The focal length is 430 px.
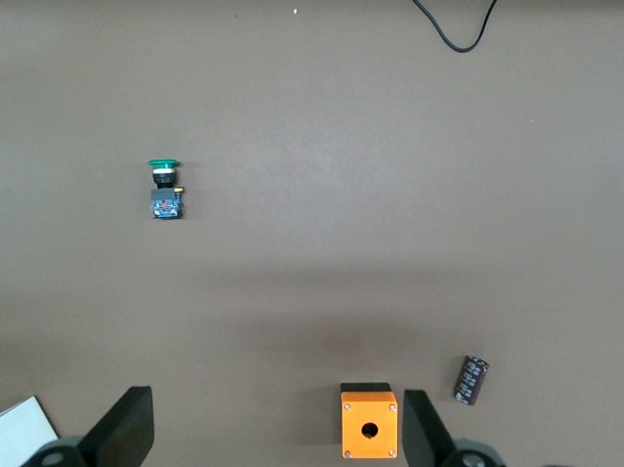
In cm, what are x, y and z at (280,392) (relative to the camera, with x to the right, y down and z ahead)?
(-4.6, 23.3, 61.5)

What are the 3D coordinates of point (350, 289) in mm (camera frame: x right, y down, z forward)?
(54, 79, 603)

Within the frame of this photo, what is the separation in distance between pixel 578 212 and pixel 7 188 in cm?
80.3

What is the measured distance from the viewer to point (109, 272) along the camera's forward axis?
1.992 ft

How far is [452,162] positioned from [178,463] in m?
0.594

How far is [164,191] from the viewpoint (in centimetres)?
57.1

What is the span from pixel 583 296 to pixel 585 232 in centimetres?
9.1

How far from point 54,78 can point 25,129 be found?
82 mm

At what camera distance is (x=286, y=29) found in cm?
57.9

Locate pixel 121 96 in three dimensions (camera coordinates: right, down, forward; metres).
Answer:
(-0.262, -0.189, 0.589)

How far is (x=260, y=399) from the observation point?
0.616m

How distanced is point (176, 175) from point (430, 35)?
15.50 inches

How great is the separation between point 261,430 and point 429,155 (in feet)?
1.518

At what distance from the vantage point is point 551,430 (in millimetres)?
612

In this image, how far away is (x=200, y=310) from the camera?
0.609 m

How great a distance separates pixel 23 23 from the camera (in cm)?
58.4

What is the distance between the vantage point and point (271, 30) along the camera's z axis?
1.901 feet

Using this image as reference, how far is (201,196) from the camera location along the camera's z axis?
0.597 meters
